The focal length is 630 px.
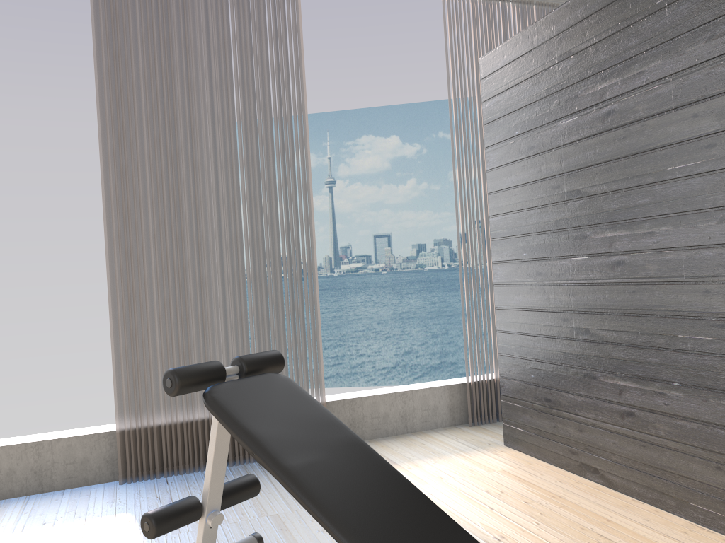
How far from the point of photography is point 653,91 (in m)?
2.36

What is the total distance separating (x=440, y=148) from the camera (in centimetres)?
3248

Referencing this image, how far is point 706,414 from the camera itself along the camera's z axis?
7.31ft

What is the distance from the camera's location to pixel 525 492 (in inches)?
107

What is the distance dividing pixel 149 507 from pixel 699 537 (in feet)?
7.32

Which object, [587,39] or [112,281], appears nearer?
[587,39]

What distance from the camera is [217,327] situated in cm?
338

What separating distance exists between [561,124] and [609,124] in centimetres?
31

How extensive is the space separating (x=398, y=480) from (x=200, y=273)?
1.98m

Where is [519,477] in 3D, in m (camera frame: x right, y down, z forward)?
(0.73, 0.96, 2.92)

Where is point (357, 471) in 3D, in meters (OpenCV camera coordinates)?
(-0.01, 0.55, 1.72)

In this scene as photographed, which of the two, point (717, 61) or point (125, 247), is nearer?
point (717, 61)

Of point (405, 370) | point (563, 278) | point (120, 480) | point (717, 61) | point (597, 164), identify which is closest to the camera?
point (717, 61)

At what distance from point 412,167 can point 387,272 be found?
222 inches

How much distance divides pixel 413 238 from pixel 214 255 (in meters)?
29.6

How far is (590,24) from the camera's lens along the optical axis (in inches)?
104

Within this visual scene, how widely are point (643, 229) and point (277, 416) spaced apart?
1.59 meters

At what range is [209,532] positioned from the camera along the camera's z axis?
2.07 metres

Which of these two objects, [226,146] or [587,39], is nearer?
[587,39]

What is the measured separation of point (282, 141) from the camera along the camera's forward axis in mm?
3536

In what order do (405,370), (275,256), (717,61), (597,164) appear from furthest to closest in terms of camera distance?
(405,370) > (275,256) > (597,164) > (717,61)

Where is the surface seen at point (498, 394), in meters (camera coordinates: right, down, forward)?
(0.86, 0.78, 3.98)

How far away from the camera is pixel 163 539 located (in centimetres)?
246
